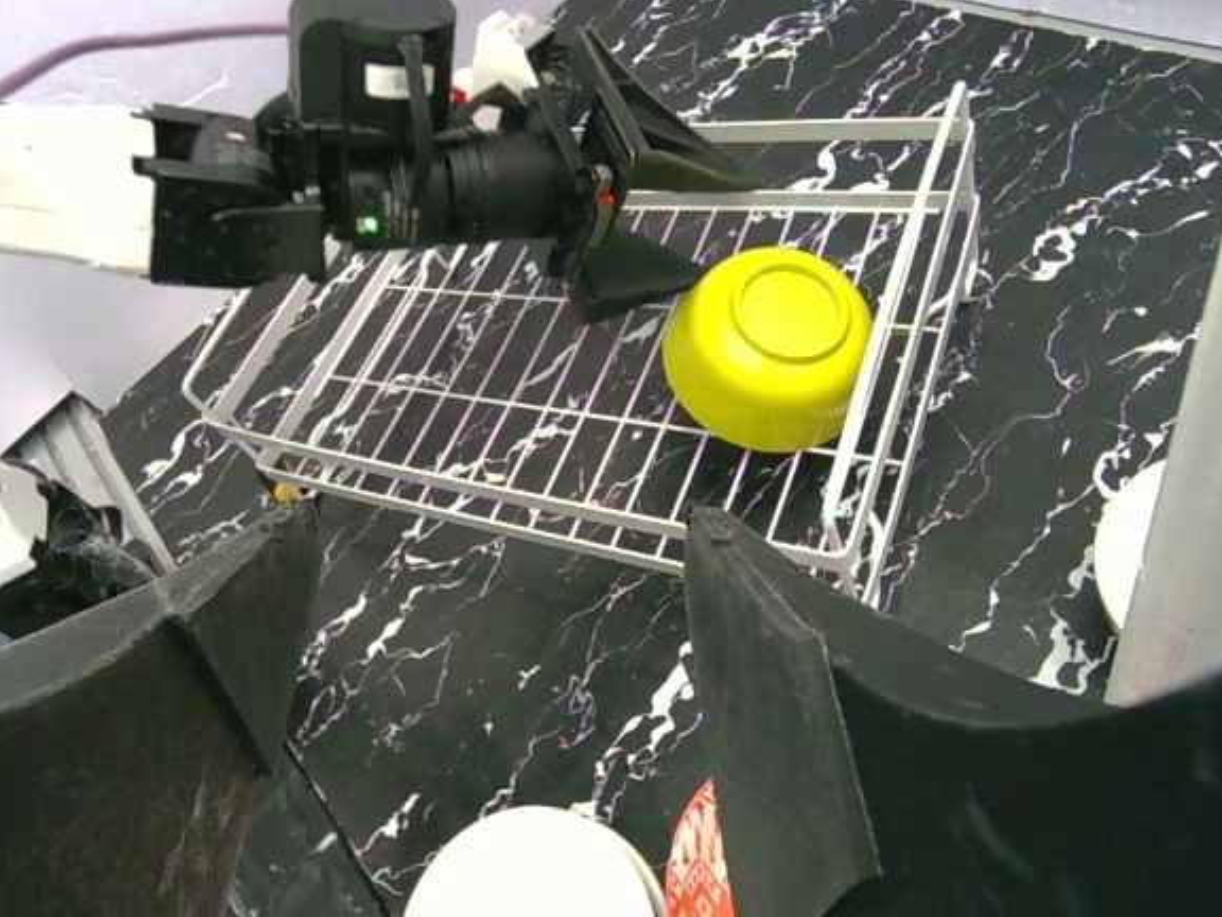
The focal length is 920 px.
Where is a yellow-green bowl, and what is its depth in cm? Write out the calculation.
Location: (766, 349)
Edges: (734, 443), (795, 246)
Size in the image = √((795 - 734)² + (443 - 246)²) = 206 px
Actual size ≈ 10.6 cm
Depth = focal length × actual size / size in the image = 920 × 10.6 / 206 = 47.3 cm
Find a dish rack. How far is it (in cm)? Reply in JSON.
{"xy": [533, 410], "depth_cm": 62.6}
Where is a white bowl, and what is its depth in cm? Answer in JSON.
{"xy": [533, 864], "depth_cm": 37.6}
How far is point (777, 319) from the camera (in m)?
0.46
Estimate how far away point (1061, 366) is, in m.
0.50
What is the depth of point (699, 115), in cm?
73.9
